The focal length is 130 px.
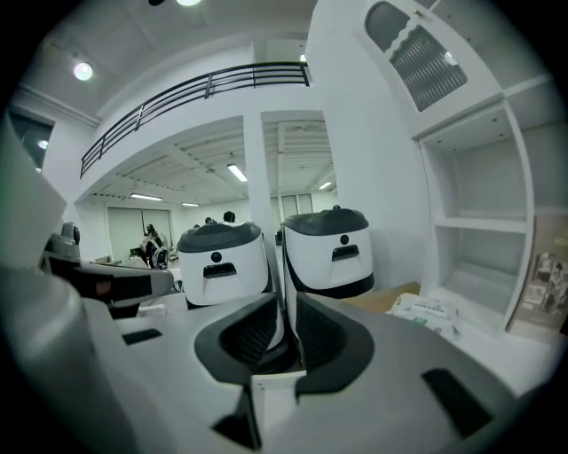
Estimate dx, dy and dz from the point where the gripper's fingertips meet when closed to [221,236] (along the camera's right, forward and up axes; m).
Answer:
(-0.330, 0.554, -0.001)

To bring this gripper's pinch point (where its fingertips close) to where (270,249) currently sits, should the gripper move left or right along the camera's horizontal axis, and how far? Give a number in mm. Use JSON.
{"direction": "left", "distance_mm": 166}

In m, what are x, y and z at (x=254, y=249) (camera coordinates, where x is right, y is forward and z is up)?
(-0.179, 0.740, -0.134)

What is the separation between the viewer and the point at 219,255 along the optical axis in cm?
64.2

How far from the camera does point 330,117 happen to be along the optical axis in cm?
127.2

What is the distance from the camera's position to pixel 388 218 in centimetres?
76.6

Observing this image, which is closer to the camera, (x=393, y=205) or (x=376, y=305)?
(x=376, y=305)

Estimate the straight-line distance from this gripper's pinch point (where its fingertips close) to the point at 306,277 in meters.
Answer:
0.660

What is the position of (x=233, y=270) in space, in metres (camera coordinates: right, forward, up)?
(-0.281, 0.678, -0.243)

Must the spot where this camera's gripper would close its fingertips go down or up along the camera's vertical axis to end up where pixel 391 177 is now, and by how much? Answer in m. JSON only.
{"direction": "up", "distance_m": 0.351}

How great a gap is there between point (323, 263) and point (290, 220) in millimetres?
340

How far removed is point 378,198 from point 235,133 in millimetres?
2455

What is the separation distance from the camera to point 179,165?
8.405 ft

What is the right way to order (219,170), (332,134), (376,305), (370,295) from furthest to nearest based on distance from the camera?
(219,170) > (332,134) > (370,295) > (376,305)

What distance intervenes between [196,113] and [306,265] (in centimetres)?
228.4

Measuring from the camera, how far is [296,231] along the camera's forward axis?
2.458 feet

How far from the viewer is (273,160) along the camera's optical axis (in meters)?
3.341

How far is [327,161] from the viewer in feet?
12.298

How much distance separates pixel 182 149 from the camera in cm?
204.7

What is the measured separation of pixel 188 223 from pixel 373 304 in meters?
7.436

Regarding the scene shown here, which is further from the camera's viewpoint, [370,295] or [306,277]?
[306,277]

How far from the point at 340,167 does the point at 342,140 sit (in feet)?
0.918

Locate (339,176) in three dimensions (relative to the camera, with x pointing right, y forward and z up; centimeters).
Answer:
(59.4, 138.1, 55.6)

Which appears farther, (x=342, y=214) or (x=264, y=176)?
(x=264, y=176)

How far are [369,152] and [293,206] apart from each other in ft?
19.403

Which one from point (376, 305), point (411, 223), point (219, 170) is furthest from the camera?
point (219, 170)

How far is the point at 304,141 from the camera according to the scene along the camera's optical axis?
2598 millimetres
